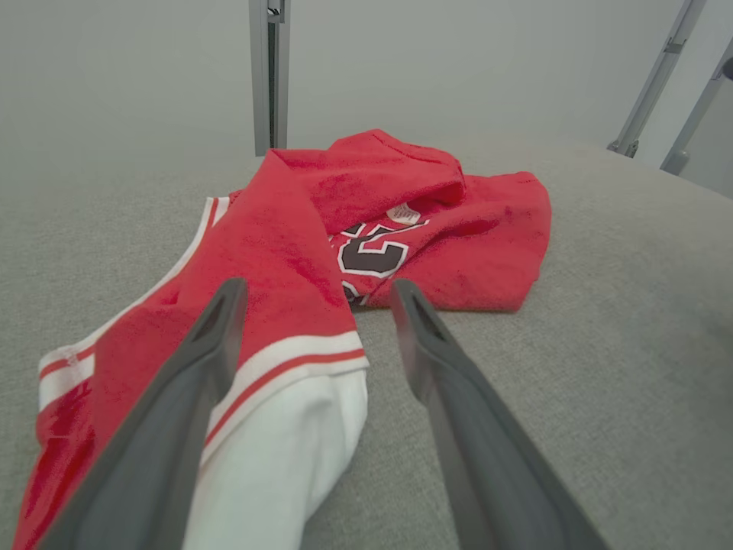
the spot at pixel (232, 419) z-depth: 11.7 centimetres
camera depth of the spot at pixel (292, 288): 16.5 centimetres
the spot at pixel (382, 308) observed depth: 22.2 centimetres
distance camera to the spot at pixel (286, 297): 15.7 centimetres
